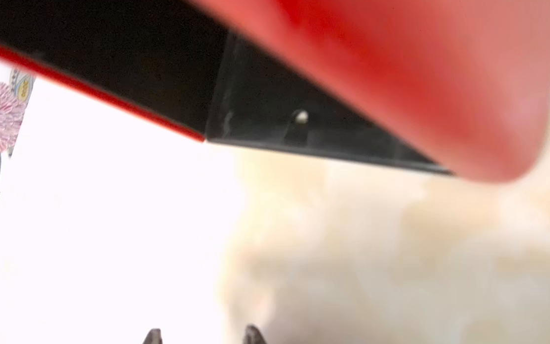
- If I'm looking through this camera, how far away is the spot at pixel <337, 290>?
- 9.5 centimeters.
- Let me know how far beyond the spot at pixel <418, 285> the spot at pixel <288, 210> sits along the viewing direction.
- 2.3 centimeters.
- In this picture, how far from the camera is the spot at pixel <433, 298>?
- 8.4 centimeters.
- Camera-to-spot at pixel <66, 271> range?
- 19.3 centimeters.
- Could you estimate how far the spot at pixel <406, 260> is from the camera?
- 8.8 centimeters.
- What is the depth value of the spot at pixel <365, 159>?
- 9.6 centimeters.
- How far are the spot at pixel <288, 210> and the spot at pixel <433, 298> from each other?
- 4.2 centimeters.
